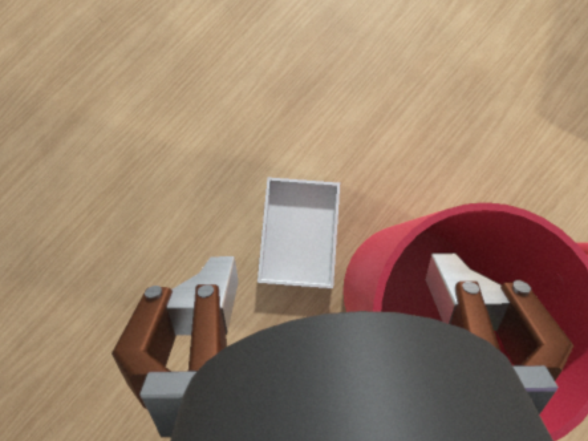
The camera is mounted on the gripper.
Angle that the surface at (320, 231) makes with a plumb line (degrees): 90
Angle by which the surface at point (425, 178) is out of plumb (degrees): 90
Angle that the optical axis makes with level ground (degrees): 84
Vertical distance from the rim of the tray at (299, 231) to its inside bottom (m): 0.008
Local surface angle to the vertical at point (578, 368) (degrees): 0
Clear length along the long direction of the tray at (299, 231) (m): 0.066
